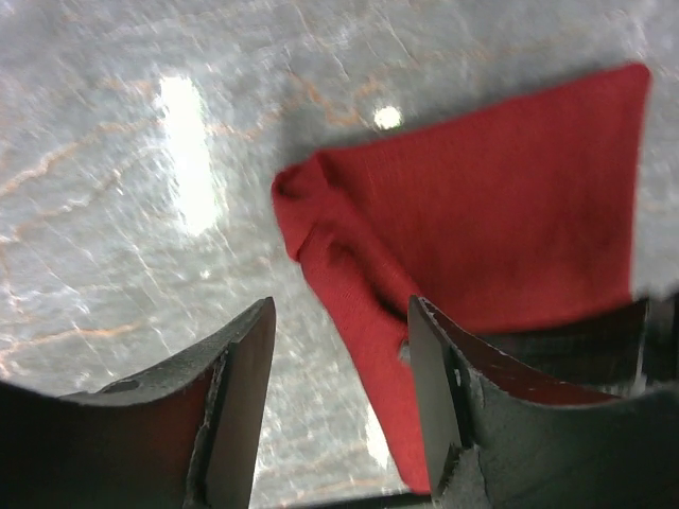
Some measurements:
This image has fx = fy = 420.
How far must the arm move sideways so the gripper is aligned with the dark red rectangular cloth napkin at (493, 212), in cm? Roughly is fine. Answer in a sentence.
The horizontal offset in the image from the tool tip to the dark red rectangular cloth napkin at (493, 212) is 9 cm to the right.
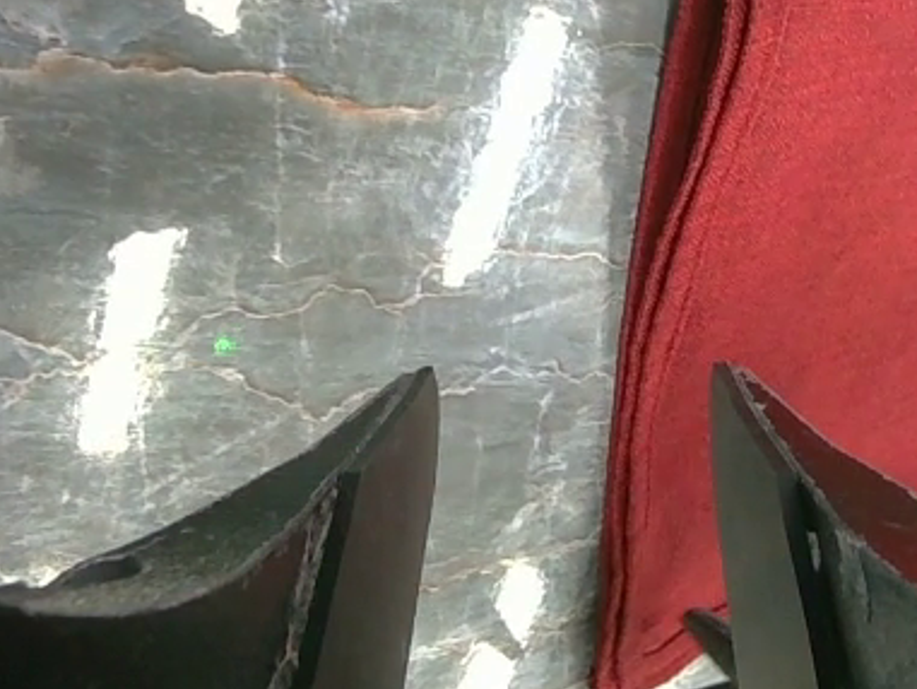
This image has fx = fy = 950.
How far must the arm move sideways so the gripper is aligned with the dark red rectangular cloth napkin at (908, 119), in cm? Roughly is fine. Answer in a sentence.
The horizontal offset in the image from the tool tip to the dark red rectangular cloth napkin at (908, 119) is 9 cm to the right.
